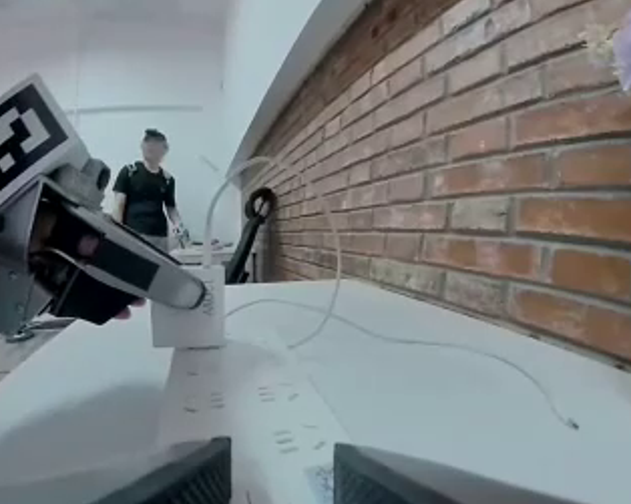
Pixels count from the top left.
3D distance between the surface at x=338, y=360 and the surface at x=135, y=35 - 368.4 centimeters
distance from camera to the surface at x=135, y=35 - 248.1 centimeters
the surface at x=443, y=111 depth - 51.7 centimeters
the surface at x=312, y=422 depth estimate - 13.8 centimeters
